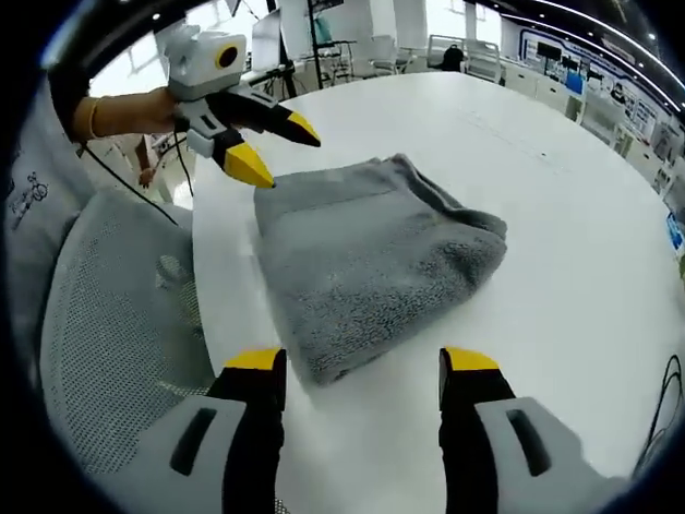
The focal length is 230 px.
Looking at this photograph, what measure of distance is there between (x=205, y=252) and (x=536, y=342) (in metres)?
0.37

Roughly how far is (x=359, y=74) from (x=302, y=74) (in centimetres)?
99.5

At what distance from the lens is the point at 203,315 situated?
0.675ft

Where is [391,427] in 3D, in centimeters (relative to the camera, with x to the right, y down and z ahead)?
(3.2, 12.3, 12.9)

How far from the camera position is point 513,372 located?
129 millimetres

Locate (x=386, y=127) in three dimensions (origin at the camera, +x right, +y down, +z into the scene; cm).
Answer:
(8.1, -24.3, 37.8)

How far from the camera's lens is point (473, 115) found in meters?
0.40

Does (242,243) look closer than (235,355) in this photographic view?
No

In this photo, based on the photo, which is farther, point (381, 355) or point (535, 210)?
point (535, 210)

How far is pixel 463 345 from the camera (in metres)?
0.15

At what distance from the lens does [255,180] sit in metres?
0.17

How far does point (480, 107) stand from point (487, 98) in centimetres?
13.8

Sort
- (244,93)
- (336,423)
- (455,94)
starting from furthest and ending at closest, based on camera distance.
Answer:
(455,94)
(244,93)
(336,423)

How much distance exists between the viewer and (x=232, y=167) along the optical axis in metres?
0.16

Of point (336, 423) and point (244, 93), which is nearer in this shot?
point (336, 423)

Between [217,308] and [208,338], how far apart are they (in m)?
0.03

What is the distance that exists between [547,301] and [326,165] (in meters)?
0.33

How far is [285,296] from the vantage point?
0.531ft

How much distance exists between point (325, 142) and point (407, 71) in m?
3.65

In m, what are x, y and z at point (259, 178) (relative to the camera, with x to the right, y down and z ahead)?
(-0.068, -0.062, 0.169)

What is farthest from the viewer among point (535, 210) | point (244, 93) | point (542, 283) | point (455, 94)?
point (455, 94)

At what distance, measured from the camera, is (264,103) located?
196 millimetres

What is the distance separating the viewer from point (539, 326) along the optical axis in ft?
0.47
